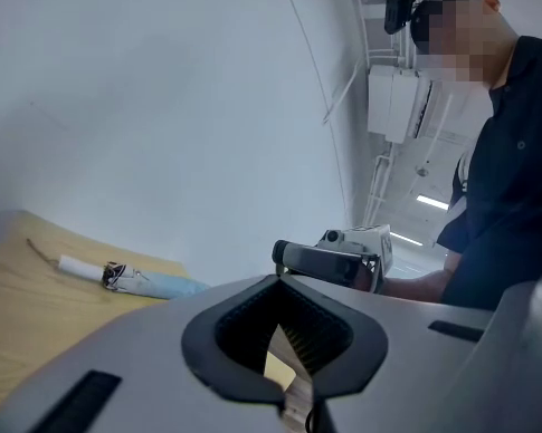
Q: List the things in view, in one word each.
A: person, umbrella, wall, gripper, light, pipes
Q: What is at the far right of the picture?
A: A person in a dark short-sleeved shirt is at the far right.
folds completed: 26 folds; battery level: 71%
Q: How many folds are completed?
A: 26 folds have been completed.
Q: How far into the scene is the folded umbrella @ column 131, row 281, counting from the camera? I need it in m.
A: About 0.344 m.
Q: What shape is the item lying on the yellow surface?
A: It is long and thin, roughly like a cylinder.
